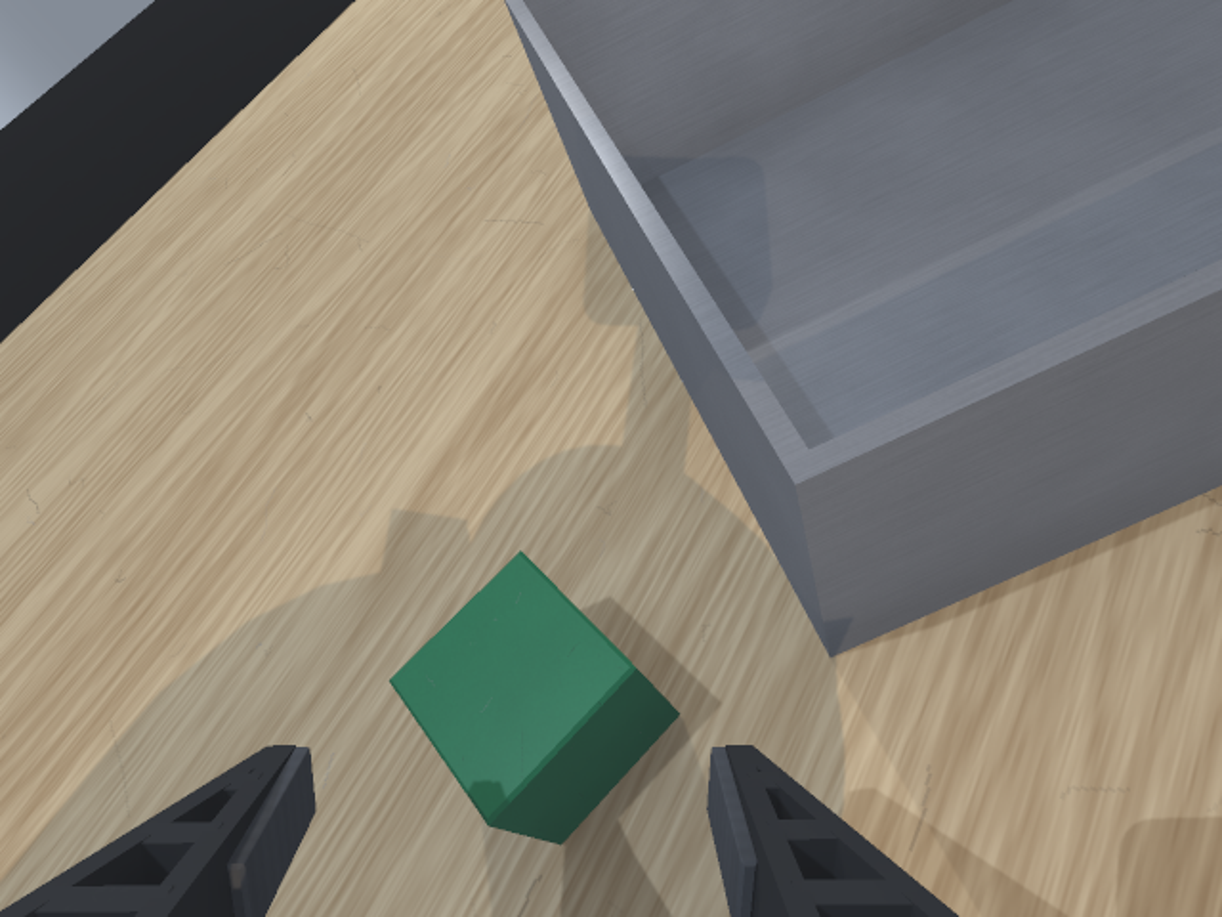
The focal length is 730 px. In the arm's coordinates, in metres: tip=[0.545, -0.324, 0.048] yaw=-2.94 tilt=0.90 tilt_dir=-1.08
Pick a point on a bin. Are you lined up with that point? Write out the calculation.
Bin: at (915, 266)
Going straight down, the gripper lands at: (639, 829)
Offset right in the picture ≈ 0.097 m
Offset up in the picture ≈ 0.156 m
Picture right, in the arm's axes = (cos(yaw), sin(yaw)) = (cos(-2.94), sin(-2.94)) = (-0.980, -0.200)
Picture up, in the arm's axes = (-sin(yaw), cos(yaw)) = (0.200, -0.980)
Move = offset right × picture right + offset up × picture up = 0.097 × (-0.980, -0.200) + 0.156 × (0.200, -0.980) = (-0.064, -0.172) m
New position = tip + move = (0.545, -0.324) + (-0.064, -0.172) = (0.481, -0.496) m
Length of the move = √((-0.064)² + (-0.172)²) = 0.184 m
Lined up (within 0.02 m)? 0.184 ≥ 0.02, so no
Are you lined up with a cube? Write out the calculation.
Cube: at (531, 705)
Going straight down, the gripper lands at: (639, 829)
Offset right in the picture ≈ -0.011 m
Offset up in the picture ≈ 0.020 m
Picture right, in the arm's axes = (cos(yaw), sin(yaw)) = (cos(-2.94), sin(-2.94)) = (-0.980, -0.200)
Picture up, in the arm's axes = (-sin(yaw), cos(yaw)) = (0.200, -0.980)
Move = offset right × picture right + offset up × picture up = -0.011 × (-0.980, -0.200) + 0.020 × (0.200, -0.980) = (0.015, -0.017) m
New position = tip + move = (0.545, -0.324) + (0.015, -0.017) = (0.560, -0.341) m
Length of the move = √(0.015² + (-0.017)²) = 0.023 m
Lined up (within 0.02 m)? 0.023 ≥ 0.02, so no
